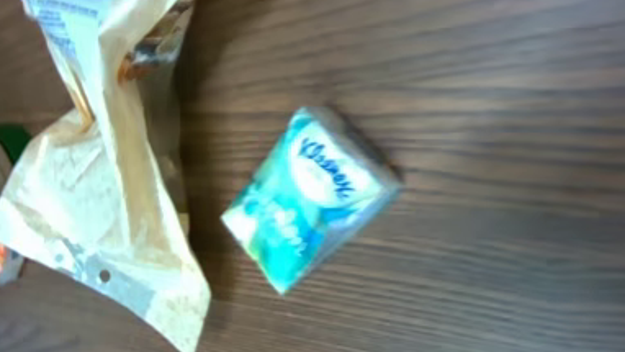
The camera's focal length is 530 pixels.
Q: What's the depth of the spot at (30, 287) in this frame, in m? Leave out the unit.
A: 0.391
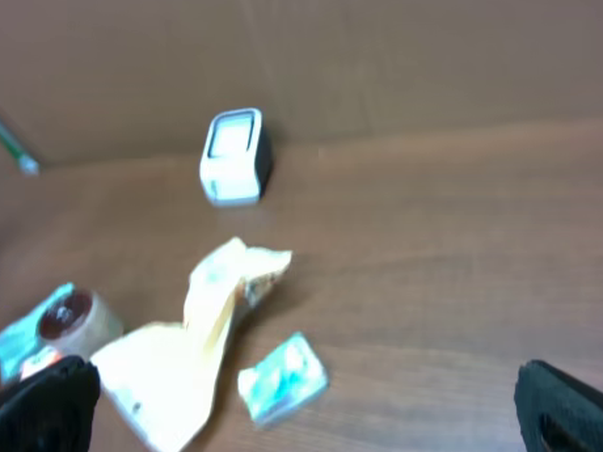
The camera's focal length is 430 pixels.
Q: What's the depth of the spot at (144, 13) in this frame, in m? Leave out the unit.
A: 0.653
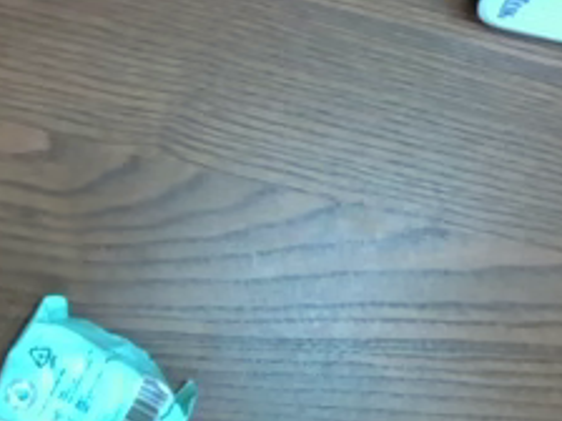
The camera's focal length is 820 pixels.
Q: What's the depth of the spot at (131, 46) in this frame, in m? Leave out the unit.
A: 0.375
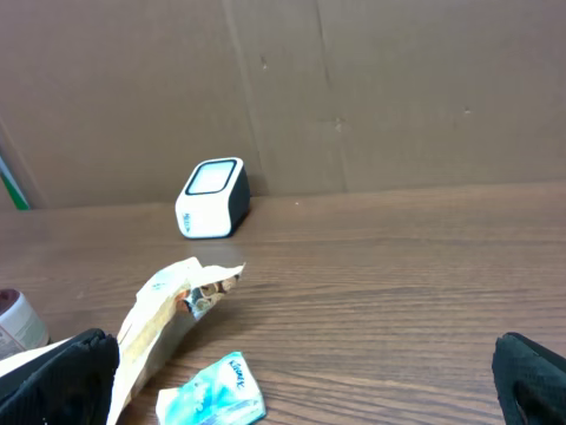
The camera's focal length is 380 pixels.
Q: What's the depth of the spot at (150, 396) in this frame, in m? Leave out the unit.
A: 0.342
